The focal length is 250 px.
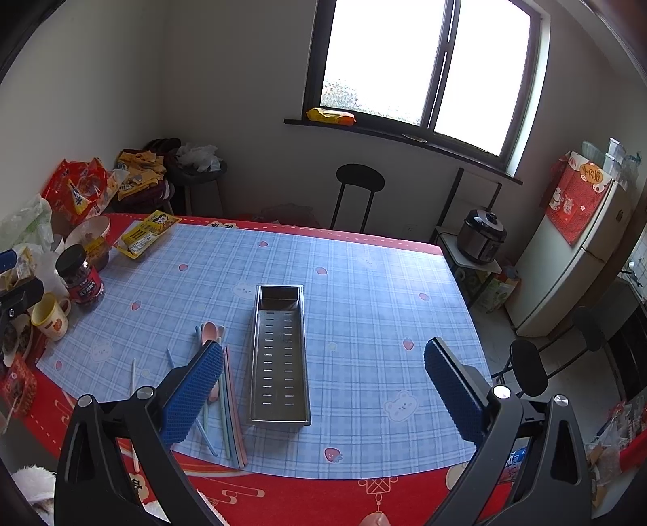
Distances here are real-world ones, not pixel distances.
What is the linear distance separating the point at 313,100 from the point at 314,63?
0.226 metres

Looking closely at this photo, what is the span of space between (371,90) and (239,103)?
2.385ft

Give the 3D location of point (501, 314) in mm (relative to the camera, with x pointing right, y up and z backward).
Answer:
(1432, -360, -1588)

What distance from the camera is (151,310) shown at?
45.3cm

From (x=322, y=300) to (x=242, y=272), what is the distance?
8.06 inches

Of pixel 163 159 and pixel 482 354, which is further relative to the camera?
pixel 163 159

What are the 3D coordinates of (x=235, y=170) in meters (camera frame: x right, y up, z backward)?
(-0.500, 0.570, -1.292)

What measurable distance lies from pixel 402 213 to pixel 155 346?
1.461 m

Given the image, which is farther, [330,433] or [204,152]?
[204,152]

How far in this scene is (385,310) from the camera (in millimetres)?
548

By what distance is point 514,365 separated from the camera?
773 millimetres

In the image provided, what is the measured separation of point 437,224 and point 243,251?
4.454 feet

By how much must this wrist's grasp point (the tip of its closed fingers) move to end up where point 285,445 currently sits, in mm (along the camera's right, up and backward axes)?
(-58, -239, -187)

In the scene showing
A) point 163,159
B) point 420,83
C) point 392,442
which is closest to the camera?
point 392,442

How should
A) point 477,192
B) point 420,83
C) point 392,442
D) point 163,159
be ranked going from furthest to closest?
point 477,192
point 420,83
point 163,159
point 392,442

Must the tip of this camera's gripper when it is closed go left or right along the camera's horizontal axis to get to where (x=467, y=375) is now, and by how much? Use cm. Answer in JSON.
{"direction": "right", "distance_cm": 5.3}

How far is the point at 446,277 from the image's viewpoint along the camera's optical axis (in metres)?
0.661

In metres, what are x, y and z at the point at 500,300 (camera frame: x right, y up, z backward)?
(1.345, -0.235, -1.510)

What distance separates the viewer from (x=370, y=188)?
1184 mm

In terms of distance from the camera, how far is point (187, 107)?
40.18 inches

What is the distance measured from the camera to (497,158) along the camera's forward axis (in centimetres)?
129.4

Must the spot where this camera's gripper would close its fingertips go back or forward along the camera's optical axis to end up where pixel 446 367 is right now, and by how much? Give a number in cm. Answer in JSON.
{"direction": "back", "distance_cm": 4.5}

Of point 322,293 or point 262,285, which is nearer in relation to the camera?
point 262,285

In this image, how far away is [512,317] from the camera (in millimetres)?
1514

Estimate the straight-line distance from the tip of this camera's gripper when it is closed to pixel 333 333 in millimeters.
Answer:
371

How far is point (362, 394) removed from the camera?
399mm

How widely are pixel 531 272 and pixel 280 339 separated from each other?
1.857 meters
